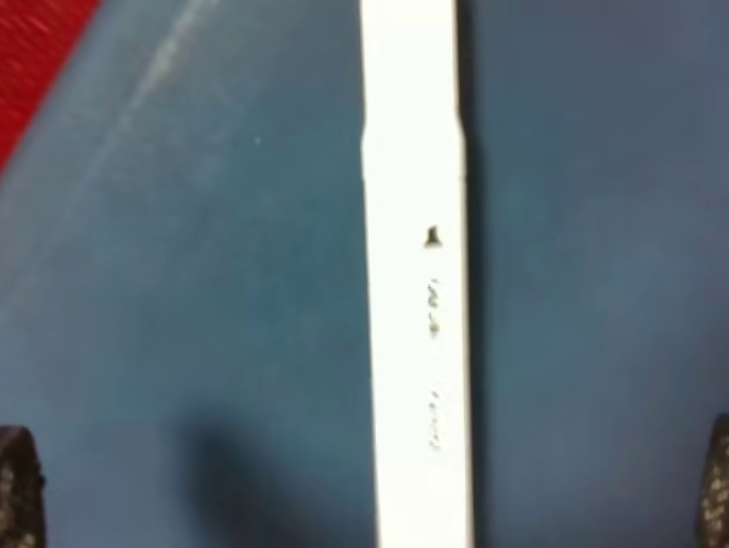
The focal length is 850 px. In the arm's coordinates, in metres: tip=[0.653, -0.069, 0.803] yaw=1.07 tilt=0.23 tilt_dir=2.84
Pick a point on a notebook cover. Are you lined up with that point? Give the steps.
Notebook cover: pixel (197, 293)
Where the gripper would land: (368, 434)
Offset right in the picture ≈ -0.030 m
Offset up in the picture ≈ 0.021 m
Picture right, in the arm's axes = (cos(yaw), sin(yaw)) = (cos(1.07), sin(1.07)) = (0.480, 0.877)
Picture up, in the arm's axes = (-sin(yaw), cos(yaw)) = (-0.877, 0.480)
Move = offset right × picture right + offset up × picture up = -0.030 × (0.480, 0.877) + 0.021 × (-0.877, 0.480) = (-0.033, -0.016) m
New position = tip + move = (0.653, -0.069) + (-0.033, -0.016) = (0.620, -0.085) m
Distance to move = √((-0.033)² + (-0.016)²) = 0.037 m
Lined up (within 0.02 m)? 0.037 ≥ 0.02, so no
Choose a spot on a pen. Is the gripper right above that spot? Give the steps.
Pen: pixel (416, 280)
Where the gripper would land: (368, 434)
Offset right in the picture ≈ 0.007 m
Offset up in the picture ≈ 0.027 m
Picture right, in the arm's axes = (cos(yaw), sin(yaw)) = (cos(1.07), sin(1.07)) = (0.480, 0.877)
Picture up, in the arm's axes = (-sin(yaw), cos(yaw)) = (-0.877, 0.480)
Move = offset right × picture right + offset up × picture up = 0.007 × (0.480, 0.877) + 0.027 × (-0.877, 0.480) = (-0.020, 0.019) m
New position = tip + move = (0.653, -0.069) + (-0.020, 0.019) = (0.633, -0.050) m
Distance to move = √((-0.020)² + 0.019²) = 0.028 m
Lined up (within 0.02 m)? 0.028 ≥ 0.02, so no
